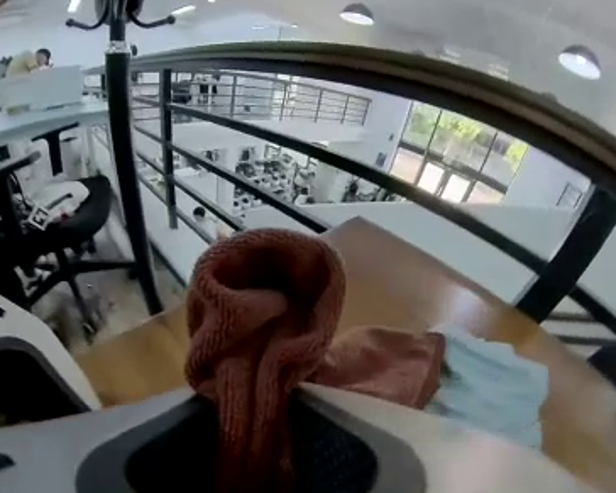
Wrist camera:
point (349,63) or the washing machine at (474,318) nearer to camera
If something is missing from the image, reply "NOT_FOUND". NOT_FOUND
